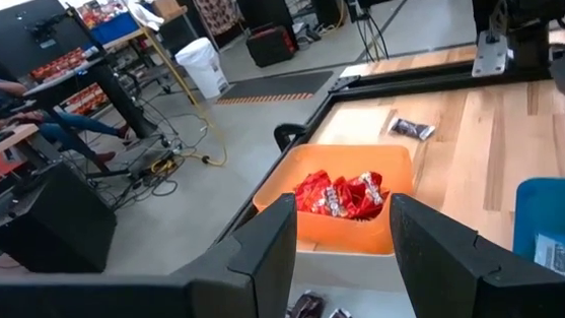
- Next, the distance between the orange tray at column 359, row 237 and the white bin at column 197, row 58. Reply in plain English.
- It comes to 3.92 metres.
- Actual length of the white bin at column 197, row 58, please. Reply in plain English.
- I'd put the white bin at column 197, row 58 at 0.61 metres.
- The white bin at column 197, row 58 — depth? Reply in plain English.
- That's 3.82 metres.
